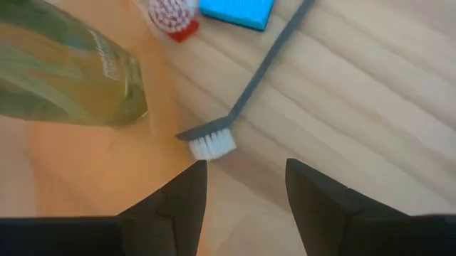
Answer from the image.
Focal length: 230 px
After rotating the image 360 degrees, is the blue sponge near (244, 13) on the right or left of the red brush near (172, 13)?
=> Right.
To drag the red brush near (172, 13) away from the blue sponge near (244, 13), should I pull it leftward in the picture?
=> Yes.
